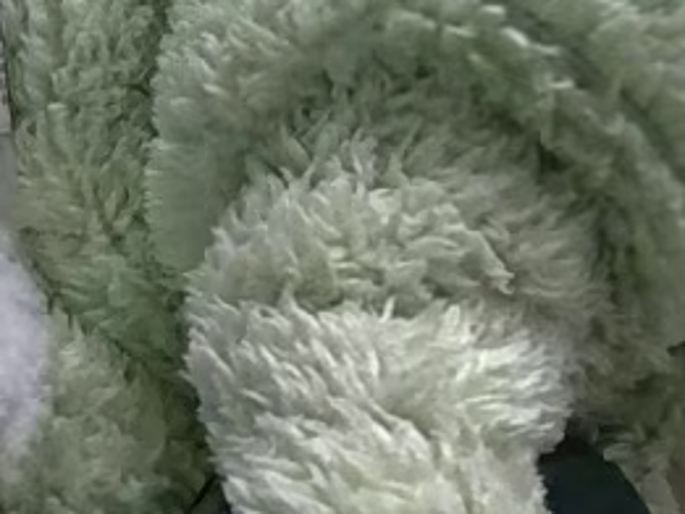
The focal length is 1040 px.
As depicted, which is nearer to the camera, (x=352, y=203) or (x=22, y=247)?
(x=352, y=203)

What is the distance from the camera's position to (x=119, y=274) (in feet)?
0.30

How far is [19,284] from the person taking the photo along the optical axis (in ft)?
0.32

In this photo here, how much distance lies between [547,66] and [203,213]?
1.08 inches

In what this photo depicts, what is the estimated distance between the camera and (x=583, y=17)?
0.07 meters

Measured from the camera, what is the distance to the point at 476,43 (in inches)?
2.93

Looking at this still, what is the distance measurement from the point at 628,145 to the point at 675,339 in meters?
0.02

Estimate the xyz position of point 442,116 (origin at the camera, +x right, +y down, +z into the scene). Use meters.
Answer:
(0.007, -0.010, 0.076)

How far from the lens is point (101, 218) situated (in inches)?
3.74

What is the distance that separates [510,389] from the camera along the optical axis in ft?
0.22

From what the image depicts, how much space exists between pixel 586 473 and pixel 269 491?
0.87 inches

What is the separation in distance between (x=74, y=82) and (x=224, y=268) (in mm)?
35

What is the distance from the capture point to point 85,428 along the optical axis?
86 millimetres

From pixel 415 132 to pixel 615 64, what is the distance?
0.01 meters

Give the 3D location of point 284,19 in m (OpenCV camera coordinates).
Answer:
(-0.004, -0.017, 0.079)

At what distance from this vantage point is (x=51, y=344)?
0.305ft

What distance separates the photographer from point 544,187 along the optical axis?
0.247 ft

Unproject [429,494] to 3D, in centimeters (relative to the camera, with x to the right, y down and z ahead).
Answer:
(0.5, 1.4, 6.1)

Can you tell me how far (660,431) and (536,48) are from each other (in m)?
0.03

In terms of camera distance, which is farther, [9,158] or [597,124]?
[9,158]
